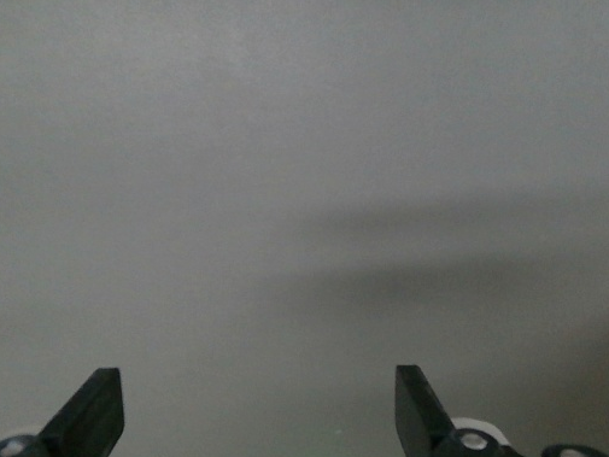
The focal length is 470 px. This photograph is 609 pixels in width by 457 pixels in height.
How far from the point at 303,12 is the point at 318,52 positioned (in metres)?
0.043

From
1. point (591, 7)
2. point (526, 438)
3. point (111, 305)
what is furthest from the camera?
point (526, 438)

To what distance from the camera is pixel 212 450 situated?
634 millimetres

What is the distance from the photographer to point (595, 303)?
0.571 m

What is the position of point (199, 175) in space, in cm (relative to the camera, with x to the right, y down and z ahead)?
(-12.1, -6.1, 53.3)

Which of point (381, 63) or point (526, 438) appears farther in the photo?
point (526, 438)

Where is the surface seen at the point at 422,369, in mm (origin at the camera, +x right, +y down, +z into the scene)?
(149, 178, 597)

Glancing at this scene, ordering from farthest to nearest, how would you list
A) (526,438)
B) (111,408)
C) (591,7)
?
(526,438) → (591,7) → (111,408)

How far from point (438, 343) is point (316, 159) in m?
0.274

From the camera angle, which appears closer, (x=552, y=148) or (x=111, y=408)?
(x=111, y=408)

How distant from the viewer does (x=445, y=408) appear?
61.2 cm

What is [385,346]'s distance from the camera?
589 mm

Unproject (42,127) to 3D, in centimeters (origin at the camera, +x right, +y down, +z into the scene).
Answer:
(-29.9, -11.6, 51.9)

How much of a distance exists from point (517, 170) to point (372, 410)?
1.143 feet

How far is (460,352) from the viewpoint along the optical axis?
59.1 cm

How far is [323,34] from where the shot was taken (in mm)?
491

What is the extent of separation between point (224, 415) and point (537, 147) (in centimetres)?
50.5

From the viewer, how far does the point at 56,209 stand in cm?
54.5

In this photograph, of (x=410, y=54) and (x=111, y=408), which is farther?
(x=410, y=54)

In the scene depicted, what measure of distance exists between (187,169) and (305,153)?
0.448 feet

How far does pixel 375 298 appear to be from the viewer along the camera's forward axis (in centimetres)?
57.2

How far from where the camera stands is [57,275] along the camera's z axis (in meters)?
0.568

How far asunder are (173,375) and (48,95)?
37.1 centimetres
